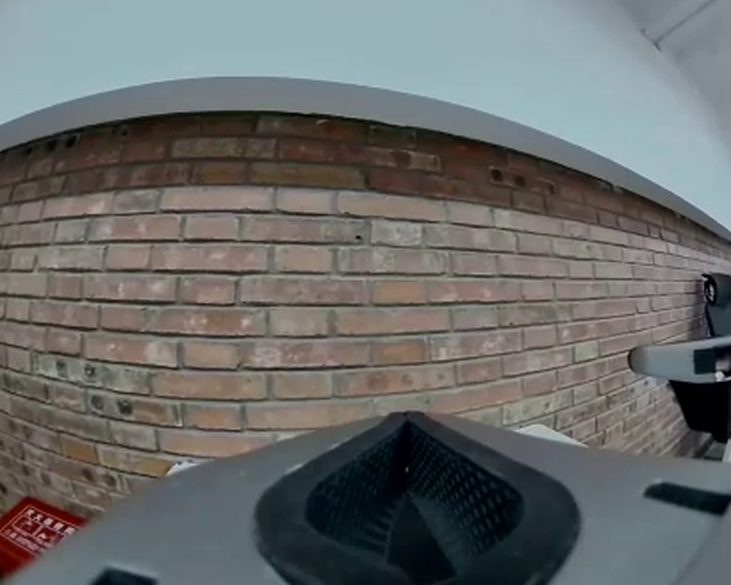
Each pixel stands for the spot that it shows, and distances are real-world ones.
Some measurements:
- The spot at (496, 247) to the spot at (211, 52), how far?
- Roughly 69.4 centimeters in a straight line.
- Camera distance of the spot at (211, 52)?
- 34.3 centimeters from the camera.
- Find the distance between the spot at (446, 320) and the camera.
- About 52.8 centimeters.
- please estimate depth for the spot at (168, 216)
- About 45.9 centimeters from the camera.
- Depth estimate for the spot at (476, 116), please.
- Roughly 43.6 centimeters.
- what depth is the spot at (289, 140) at
- Somewhere near 49.9 centimeters.
- I'd like to know the distance between the spot at (446, 320) and the spot at (168, 216).
- I get 58.9 centimeters.
